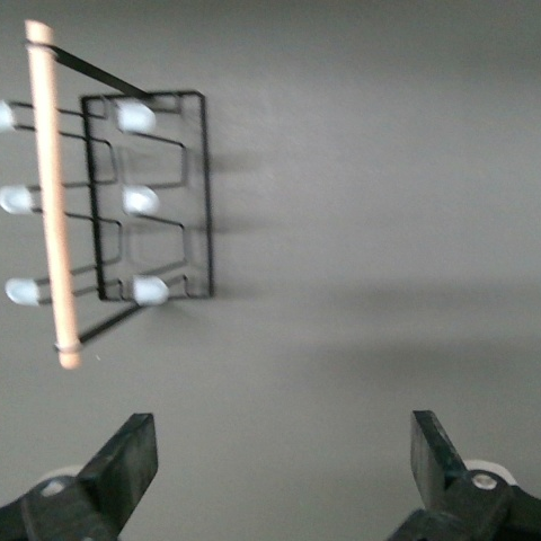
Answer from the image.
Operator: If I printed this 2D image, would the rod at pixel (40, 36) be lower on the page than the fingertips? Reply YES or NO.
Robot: NO
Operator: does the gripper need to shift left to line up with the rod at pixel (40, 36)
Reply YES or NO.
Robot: YES
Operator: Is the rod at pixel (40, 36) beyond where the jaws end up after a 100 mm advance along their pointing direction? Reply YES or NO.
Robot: YES
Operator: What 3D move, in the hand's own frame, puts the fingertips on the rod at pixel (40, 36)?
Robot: 178 mm to the left / 215 mm up / 154 mm forward
